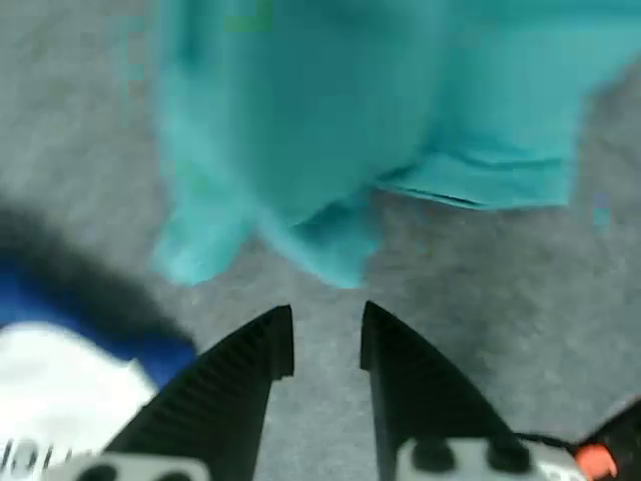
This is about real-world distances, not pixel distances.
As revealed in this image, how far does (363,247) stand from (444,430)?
13.7 centimetres

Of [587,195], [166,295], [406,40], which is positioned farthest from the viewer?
[166,295]

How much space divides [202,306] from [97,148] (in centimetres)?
9.0

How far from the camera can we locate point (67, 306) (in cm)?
21.4

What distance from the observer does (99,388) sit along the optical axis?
208 mm

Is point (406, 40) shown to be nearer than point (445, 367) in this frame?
No

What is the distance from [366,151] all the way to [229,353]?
0.393ft

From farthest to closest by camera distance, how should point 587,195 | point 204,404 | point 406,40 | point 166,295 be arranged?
point 166,295 → point 587,195 → point 406,40 → point 204,404

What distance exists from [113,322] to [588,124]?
0.247 metres

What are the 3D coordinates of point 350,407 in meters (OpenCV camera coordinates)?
(0.017, 0.090, 0.247)

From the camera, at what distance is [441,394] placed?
9.5 centimetres

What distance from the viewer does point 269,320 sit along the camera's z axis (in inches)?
4.93

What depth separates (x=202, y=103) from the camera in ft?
0.637

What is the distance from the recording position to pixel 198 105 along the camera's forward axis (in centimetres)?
19.5

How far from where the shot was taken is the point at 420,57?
190 mm

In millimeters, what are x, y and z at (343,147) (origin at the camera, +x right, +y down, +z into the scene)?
(11, -41, 199)

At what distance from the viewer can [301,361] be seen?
9.44 inches

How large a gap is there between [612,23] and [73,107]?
9.18 inches

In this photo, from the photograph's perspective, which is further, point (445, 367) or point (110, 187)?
point (110, 187)

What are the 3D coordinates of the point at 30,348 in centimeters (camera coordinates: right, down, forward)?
(-12.5, 4.6, 19.6)

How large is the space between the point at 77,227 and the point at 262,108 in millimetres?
110

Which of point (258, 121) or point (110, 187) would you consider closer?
point (258, 121)

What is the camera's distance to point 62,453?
212mm
